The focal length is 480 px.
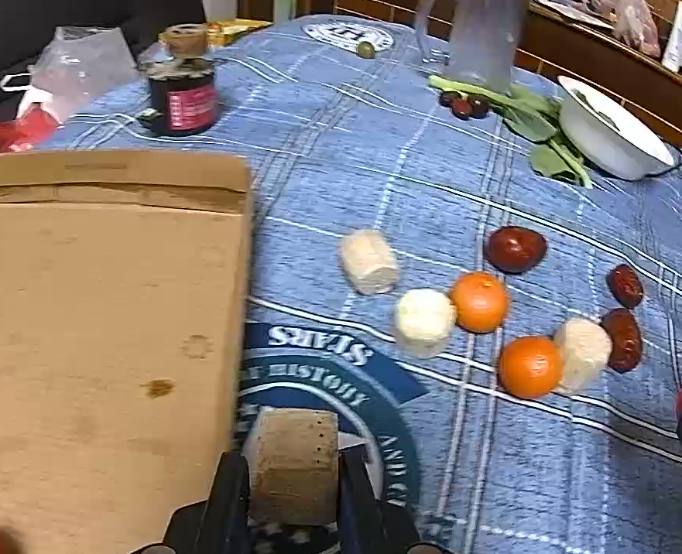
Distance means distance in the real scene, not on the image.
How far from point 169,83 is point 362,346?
0.844ft

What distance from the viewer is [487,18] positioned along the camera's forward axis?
455 millimetres

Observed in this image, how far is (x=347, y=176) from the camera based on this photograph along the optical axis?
33.1 centimetres

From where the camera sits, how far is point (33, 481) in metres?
0.144

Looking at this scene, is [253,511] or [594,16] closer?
[253,511]

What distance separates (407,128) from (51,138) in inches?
12.27

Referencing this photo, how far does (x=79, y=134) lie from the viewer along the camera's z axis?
0.335m

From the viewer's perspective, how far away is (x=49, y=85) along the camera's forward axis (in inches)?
26.07

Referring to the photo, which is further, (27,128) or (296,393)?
(27,128)

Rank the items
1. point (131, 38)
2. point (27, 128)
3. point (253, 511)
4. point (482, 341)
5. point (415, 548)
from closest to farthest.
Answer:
point (415, 548) → point (253, 511) → point (482, 341) → point (27, 128) → point (131, 38)

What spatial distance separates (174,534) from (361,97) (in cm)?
44.6

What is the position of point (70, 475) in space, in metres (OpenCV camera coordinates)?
(-0.104, 0.074, 0.150)

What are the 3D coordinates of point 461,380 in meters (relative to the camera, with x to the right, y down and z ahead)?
(0.061, 0.050, 0.228)

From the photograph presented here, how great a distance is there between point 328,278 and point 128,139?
21.5 cm

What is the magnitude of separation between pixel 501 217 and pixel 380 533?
0.282 meters

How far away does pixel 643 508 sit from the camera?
0.185 metres

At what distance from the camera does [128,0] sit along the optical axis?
101.7 centimetres

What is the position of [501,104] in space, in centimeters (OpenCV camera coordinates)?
(17.9, -19.4, 48.6)

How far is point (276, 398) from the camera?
20.3cm

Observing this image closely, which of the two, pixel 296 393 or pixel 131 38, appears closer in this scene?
pixel 296 393

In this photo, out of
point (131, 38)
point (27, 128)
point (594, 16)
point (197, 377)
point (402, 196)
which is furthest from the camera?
point (131, 38)

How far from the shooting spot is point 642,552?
6.57 inches

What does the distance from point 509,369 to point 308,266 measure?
123mm
